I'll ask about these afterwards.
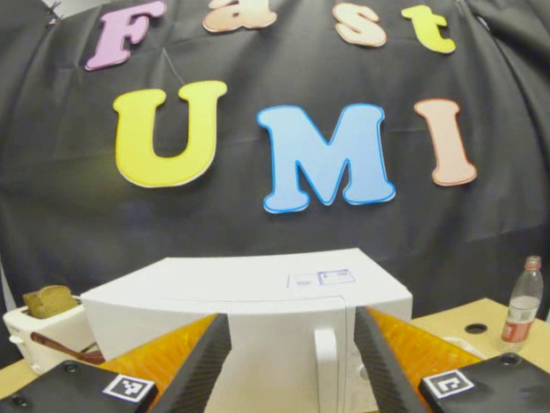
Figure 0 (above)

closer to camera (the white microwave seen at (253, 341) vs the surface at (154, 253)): the white microwave seen at (253, 341)
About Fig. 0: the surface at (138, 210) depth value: 70.6 cm
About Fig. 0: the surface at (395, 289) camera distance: 30.5 cm
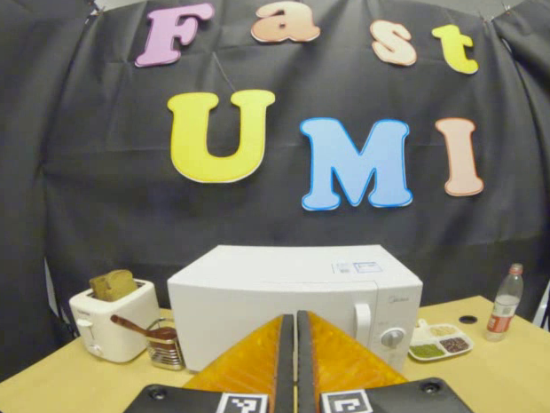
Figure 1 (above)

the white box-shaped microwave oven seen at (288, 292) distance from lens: 43.6 cm
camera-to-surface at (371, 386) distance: 7.8 cm
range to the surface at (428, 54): 88.6 cm
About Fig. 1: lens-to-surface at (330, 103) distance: 87.7 cm
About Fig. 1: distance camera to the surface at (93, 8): 87.8 cm
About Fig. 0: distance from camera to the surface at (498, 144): 74.6 cm
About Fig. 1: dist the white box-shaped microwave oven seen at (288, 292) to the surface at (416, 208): 65.1 cm
